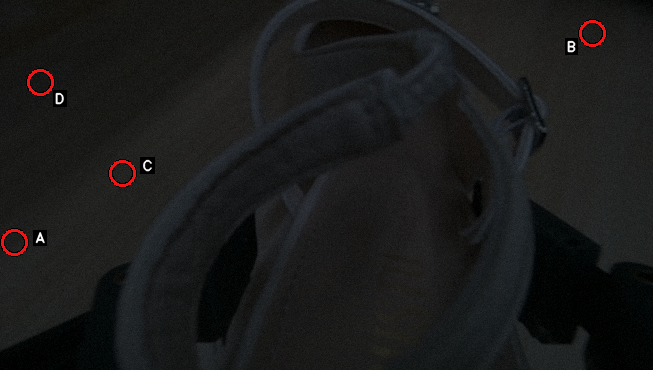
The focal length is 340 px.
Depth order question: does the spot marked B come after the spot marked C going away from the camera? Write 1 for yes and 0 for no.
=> 1
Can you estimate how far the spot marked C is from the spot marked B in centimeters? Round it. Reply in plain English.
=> 30 cm
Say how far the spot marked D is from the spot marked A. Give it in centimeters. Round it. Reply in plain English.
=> About 8 cm.
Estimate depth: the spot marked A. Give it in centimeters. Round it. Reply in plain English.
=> About 12 cm from the camera.
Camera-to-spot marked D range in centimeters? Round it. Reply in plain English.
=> The camera is 16 cm from the spot marked D.
